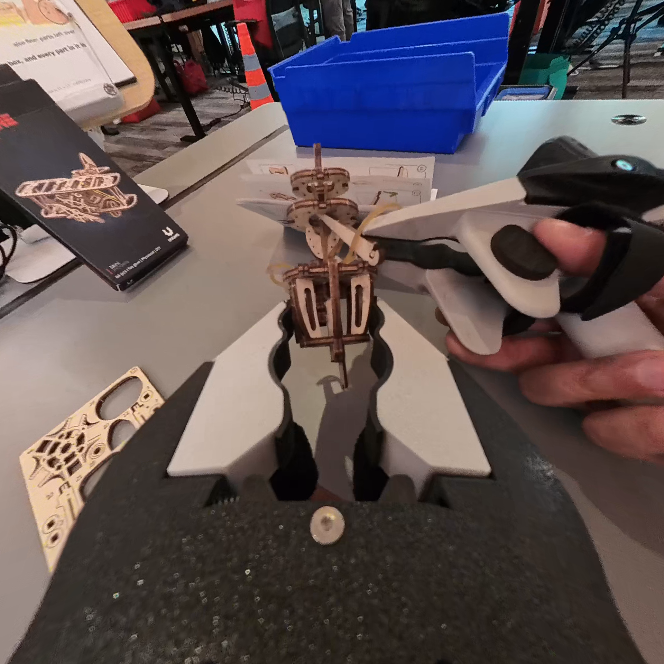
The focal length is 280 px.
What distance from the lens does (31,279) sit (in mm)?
336

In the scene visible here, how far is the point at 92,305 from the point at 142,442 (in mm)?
312

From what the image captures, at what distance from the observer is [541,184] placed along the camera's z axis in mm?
111

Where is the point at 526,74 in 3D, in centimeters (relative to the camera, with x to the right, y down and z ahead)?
(118.4, -156.9, 169.8)

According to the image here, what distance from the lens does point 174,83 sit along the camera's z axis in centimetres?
218.4

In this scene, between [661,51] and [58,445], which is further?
[661,51]

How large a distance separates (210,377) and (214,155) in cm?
57.2

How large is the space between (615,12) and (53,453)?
3.241 metres

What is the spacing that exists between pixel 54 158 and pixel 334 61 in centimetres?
48.3

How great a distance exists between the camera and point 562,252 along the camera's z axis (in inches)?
4.20

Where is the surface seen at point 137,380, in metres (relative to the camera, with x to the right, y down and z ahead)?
(-0.156, 0.039, 0.223)

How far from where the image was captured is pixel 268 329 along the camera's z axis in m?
0.110

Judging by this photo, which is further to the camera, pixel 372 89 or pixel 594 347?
pixel 372 89

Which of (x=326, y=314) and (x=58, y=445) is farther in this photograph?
(x=58, y=445)

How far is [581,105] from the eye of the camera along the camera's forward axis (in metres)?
0.410

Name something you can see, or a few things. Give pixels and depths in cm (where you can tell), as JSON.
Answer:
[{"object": "thin pale wooden strip", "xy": [341, 233], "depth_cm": 13.1}, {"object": "wooden model", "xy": [325, 258]}, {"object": "punched-out plywood sheet", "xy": [72, 449], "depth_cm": 19.2}, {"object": "yellow rubber band", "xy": [367, 220]}, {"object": "grey table", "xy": [107, 323], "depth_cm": 27.3}]

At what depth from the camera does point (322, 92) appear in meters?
0.388

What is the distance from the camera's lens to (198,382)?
85mm
